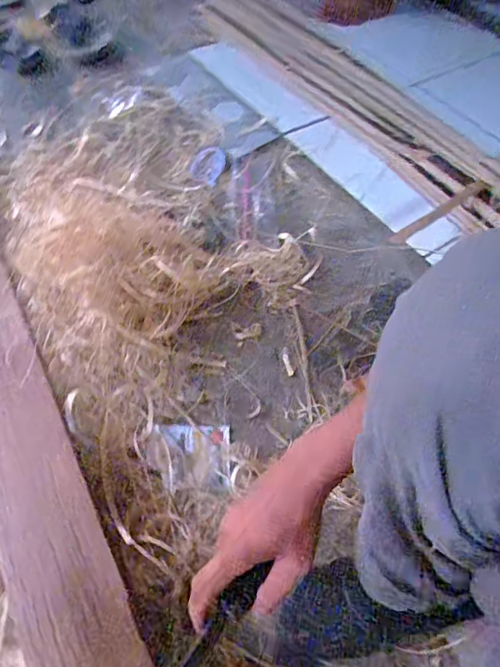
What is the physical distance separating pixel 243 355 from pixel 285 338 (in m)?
0.074

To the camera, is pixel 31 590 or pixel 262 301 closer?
pixel 31 590

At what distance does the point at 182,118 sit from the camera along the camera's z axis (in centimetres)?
92.8

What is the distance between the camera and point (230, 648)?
51.6cm

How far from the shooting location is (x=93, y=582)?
1.561ft

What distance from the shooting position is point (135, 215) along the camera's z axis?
0.790m

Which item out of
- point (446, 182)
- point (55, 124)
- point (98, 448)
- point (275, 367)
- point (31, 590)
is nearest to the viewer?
point (31, 590)

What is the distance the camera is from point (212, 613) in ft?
1.317

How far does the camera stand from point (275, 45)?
1.073 metres

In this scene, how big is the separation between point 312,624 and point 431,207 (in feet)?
2.294

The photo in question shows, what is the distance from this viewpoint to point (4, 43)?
3.424ft

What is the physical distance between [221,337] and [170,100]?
0.608 m

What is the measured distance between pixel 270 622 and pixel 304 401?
0.280 m

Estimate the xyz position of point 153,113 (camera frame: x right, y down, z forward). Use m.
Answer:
(-0.214, -0.488, 1.007)

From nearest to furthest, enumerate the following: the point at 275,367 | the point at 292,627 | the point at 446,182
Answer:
1. the point at 292,627
2. the point at 275,367
3. the point at 446,182

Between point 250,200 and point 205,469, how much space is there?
20.22 inches

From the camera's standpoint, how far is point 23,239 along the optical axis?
0.707m

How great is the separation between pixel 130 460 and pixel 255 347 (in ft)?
0.827

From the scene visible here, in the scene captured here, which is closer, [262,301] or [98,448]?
[98,448]

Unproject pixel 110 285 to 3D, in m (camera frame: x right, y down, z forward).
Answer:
(-0.197, -0.068, 0.646)

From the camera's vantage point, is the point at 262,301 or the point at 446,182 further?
the point at 446,182

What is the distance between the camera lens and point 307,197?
898 millimetres

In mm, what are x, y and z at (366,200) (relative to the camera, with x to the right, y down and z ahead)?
(218, -250, 869)
